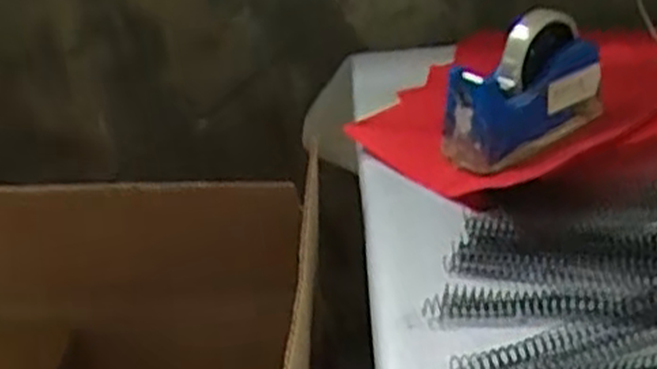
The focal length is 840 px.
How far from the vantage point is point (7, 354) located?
2.761ft

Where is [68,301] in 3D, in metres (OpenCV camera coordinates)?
(-0.236, 0.107, 0.782)

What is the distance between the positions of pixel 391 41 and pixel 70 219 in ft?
1.85

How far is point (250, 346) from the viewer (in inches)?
34.05

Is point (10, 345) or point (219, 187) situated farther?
point (10, 345)

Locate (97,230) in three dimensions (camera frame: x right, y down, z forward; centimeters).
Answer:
(-19.0, 3.8, 70.6)

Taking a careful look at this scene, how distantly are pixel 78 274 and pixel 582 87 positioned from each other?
483 millimetres

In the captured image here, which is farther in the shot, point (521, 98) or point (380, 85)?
point (380, 85)

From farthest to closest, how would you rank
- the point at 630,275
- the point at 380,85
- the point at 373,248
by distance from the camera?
the point at 380,85 → the point at 373,248 → the point at 630,275

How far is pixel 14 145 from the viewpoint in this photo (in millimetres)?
1157

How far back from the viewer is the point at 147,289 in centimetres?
76.5

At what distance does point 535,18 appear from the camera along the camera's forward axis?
2.421 feet

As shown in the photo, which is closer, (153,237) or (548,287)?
(548,287)

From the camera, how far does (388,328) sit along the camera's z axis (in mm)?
585

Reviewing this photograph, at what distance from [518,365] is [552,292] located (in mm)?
81

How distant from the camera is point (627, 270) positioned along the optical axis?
1.919 ft

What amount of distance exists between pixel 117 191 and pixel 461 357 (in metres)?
0.30

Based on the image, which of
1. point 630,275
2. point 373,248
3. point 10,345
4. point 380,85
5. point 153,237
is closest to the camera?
point 630,275

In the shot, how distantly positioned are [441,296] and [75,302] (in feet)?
1.22

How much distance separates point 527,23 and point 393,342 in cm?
32.6

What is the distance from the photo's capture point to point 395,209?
67.0 centimetres

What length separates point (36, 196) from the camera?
2.245 ft

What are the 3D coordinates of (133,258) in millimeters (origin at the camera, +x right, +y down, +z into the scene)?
(-166, 63, 730)
